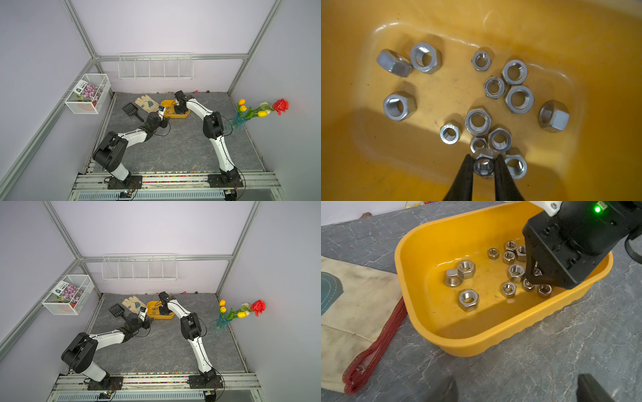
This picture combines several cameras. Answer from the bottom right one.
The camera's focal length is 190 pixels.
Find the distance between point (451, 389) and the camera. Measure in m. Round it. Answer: roughly 0.10 m
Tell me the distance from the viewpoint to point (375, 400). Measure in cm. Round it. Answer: roughly 22 cm
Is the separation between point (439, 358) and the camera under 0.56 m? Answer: yep
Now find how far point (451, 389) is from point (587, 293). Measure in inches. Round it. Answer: roughly 10 in
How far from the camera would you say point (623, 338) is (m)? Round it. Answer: roughly 0.23 m
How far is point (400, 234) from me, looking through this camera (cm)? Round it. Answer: roughly 34 cm
